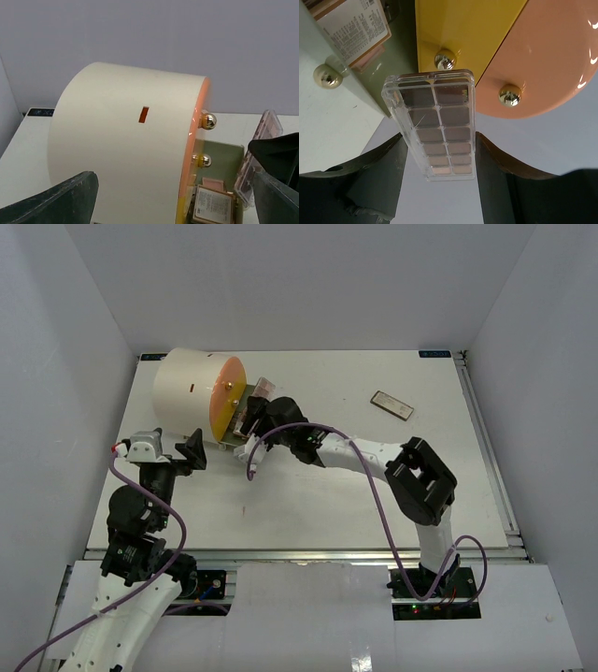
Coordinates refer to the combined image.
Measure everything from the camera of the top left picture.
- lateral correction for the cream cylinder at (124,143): Left
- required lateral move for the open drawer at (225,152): Right
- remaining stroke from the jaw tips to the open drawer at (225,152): 25 centimeters
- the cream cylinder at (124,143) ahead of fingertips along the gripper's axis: 13 centimeters
